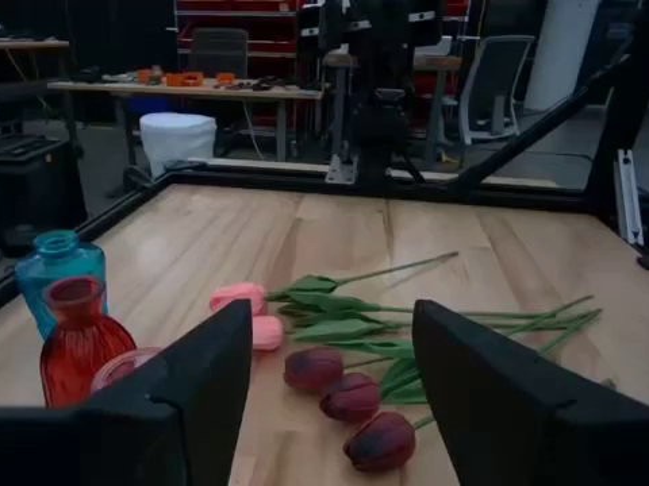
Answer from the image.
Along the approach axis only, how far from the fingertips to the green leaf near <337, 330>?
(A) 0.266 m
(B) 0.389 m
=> A
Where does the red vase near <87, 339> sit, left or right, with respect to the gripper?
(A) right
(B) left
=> B
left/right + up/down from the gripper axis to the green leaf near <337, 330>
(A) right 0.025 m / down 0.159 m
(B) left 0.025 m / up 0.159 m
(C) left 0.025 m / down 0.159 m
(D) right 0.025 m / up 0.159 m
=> A
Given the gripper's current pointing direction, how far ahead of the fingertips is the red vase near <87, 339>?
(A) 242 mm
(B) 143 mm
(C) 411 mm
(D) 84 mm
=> B
